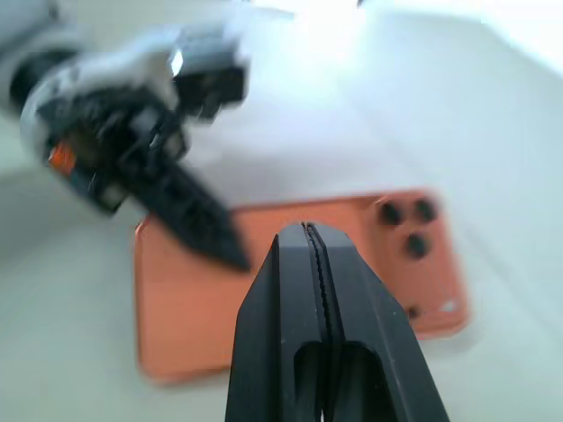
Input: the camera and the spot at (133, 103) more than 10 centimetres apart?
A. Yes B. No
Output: A
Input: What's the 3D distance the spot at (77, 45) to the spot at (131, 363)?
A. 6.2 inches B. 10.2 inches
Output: A
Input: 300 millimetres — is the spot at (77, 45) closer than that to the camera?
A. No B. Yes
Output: B
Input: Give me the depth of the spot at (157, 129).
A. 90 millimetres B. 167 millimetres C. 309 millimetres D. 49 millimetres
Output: B
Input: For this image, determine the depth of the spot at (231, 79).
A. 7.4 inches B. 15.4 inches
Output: A
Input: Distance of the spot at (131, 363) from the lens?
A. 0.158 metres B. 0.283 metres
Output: A
